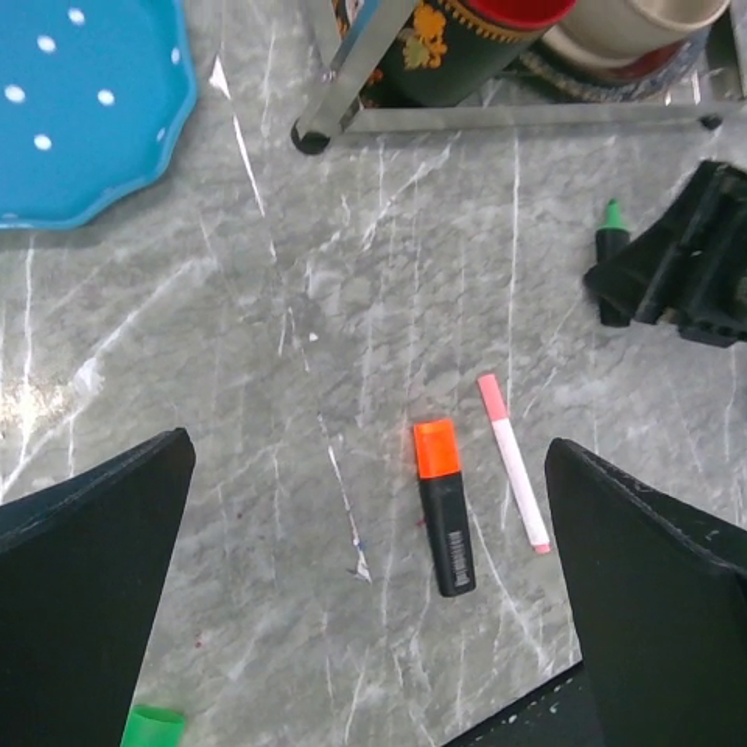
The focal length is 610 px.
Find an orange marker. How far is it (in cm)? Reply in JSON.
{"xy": [441, 514], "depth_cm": 36.3}
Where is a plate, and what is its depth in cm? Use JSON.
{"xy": [38, 111], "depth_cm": 30.4}
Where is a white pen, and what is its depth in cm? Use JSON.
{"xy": [514, 462], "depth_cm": 39.9}
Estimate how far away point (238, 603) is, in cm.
32.3
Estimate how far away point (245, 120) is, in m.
0.360
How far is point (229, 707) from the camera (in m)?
0.314
